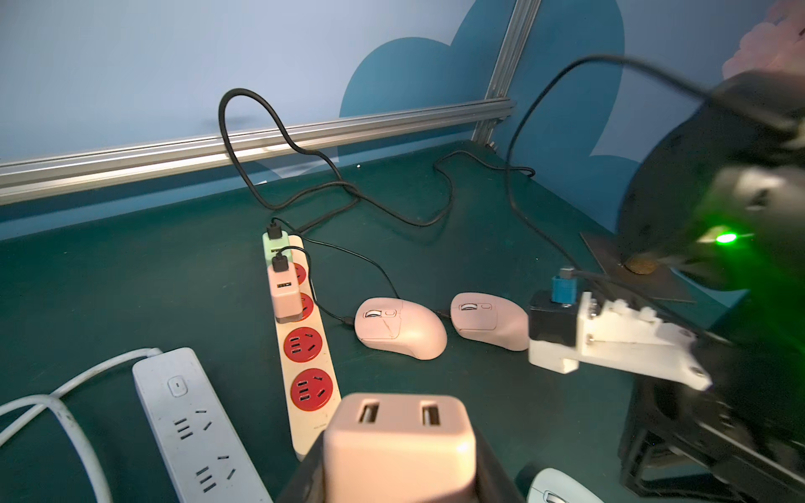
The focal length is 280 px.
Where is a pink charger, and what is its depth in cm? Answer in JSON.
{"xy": [396, 431], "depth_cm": 7.3}
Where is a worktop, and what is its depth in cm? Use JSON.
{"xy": [130, 282], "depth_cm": 31.3}
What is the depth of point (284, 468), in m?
0.234
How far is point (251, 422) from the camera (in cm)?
25.1
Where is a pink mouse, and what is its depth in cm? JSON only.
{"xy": [401, 326], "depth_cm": 29.4}
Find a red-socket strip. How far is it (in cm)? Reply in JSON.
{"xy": [305, 348], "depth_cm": 26.7}
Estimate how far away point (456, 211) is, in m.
0.496
